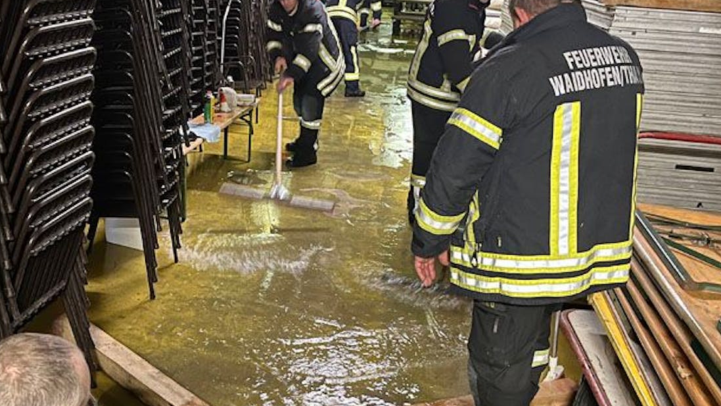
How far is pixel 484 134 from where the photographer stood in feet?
8.35

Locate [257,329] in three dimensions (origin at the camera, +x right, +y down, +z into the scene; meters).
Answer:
(-0.61, 0.74, 4.02)

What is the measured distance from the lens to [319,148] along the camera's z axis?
793 centimetres

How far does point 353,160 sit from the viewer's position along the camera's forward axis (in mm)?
7565

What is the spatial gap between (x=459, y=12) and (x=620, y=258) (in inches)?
106

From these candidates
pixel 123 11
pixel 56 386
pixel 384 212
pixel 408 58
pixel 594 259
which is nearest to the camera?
pixel 56 386

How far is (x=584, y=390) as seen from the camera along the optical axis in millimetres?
3342

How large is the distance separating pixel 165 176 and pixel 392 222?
7.28 ft

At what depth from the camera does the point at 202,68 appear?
5.68 m

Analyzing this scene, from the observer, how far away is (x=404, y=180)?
276 inches

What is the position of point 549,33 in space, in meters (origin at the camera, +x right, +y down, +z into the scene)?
(0.69, -0.62, 2.57)

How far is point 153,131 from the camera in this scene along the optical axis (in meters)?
4.03

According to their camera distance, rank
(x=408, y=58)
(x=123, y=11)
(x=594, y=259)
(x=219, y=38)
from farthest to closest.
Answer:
(x=408, y=58)
(x=219, y=38)
(x=123, y=11)
(x=594, y=259)

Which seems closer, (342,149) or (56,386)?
(56,386)

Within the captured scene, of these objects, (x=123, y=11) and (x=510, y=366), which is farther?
(x=123, y=11)

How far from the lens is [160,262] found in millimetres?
4737

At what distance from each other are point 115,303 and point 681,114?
3475 mm

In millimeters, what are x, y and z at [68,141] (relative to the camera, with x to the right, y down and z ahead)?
(-1274, -266, 2926)

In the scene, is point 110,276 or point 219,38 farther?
point 219,38

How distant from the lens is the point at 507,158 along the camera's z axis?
2.61 metres

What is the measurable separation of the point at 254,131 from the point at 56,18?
569 cm

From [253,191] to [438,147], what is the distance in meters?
3.71

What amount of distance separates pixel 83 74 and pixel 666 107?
309 cm
